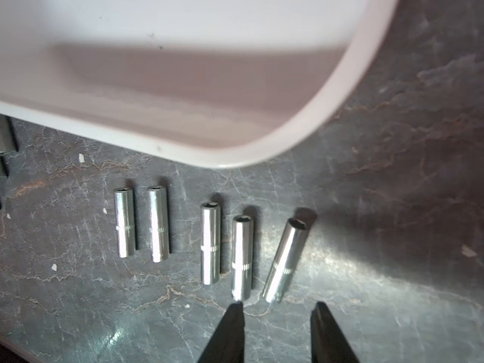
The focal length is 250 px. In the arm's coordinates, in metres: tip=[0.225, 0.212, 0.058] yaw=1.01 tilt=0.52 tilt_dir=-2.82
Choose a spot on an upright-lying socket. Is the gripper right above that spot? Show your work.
Upright-lying socket: at (241, 258)
Where the gripper would land: (311, 261)
Offset right in the image ≈ -0.038 m
Offset up in the image ≈ -0.001 m
Image right, in the arm's axes = (cos(yaw), sin(yaw)) = (cos(1.01), sin(1.01)) = (0.532, 0.847)
Image up, in the arm's axes = (-sin(yaw), cos(yaw)) = (-0.847, 0.532)
Move = offset right × image right + offset up × image up = -0.038 × (0.532, 0.847) + (-0.001) × (-0.847, 0.532) = (-0.019, -0.033) m
New position = tip + move = (0.225, 0.212) + (-0.019, -0.033) = (0.206, 0.179) m
Length of the move = √((-0.019)² + (-0.033)²) = 0.038 m
Lined up (within 0.02 m)? 0.038 ≥ 0.02, so no
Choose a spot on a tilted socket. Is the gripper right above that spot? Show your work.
Tilted socket: at (286, 260)
Where the gripper would land: (311, 261)
Offset right in the image ≈ -0.011 m
Offset up in the image ≈ 0.003 m
Image right, in the arm's axes = (cos(yaw), sin(yaw)) = (cos(1.01), sin(1.01)) = (0.532, 0.847)
Image up, in the arm's axes = (-sin(yaw), cos(yaw)) = (-0.847, 0.532)
Move = offset right × image right + offset up × image up = -0.011 × (0.532, 0.847) + 0.003 × (-0.847, 0.532) = (-0.008, -0.008) m
New position = tip + move = (0.225, 0.212) + (-0.008, -0.008) = (0.217, 0.204) m
Length of the move = √((-0.008)² + (-0.008)²) = 0.011 m
Lined up (within 0.02 m)? 0.011 < 0.02, so yes
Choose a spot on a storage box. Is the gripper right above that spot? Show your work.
Storage box: at (347, 81)
Where the gripper would land: (311, 261)
Offset right in the image ≈ 0.025 m
Offset up in the image ≈ 0.076 m
Image right, in the arm's axes = (cos(yaw), sin(yaw)) = (cos(1.01), sin(1.01)) = (0.532, 0.847)
Image up, in the arm's axes = (-sin(yaw), cos(yaw)) = (-0.847, 0.532)
Move = offset right × image right + offset up × image up = 0.025 × (0.532, 0.847) + 0.076 × (-0.847, 0.532) = (-0.051, 0.062) m
New position = tip + move = (0.225, 0.212) + (-0.051, 0.062) = (0.174, 0.274) m
Length of the move = √((-0.051)² + 0.062²) = 0.080 m
Lined up (within 0.02 m)? 0.080 ≥ 0.02, so no
